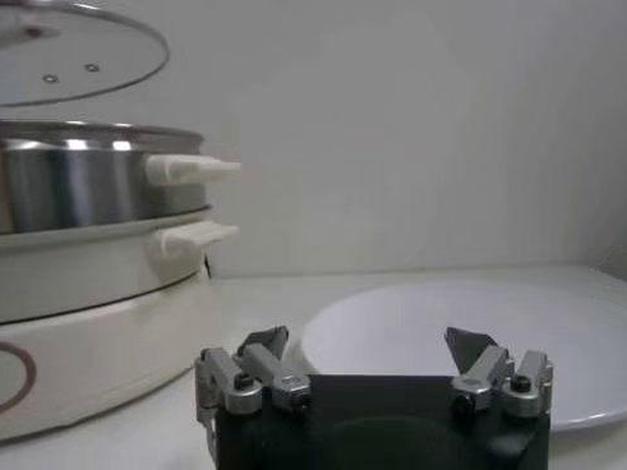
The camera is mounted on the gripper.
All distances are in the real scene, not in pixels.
> Now find how far the spot at (3,202) is from the spot at (391,58). A rough figure will do.
23 inches
> How much distance separates the camera from the spot at (14,373)? A rough figure will do.
12 inches
> Please tell me whether the spot at (189,190) or the spot at (215,60) is farther from the camera.
The spot at (215,60)
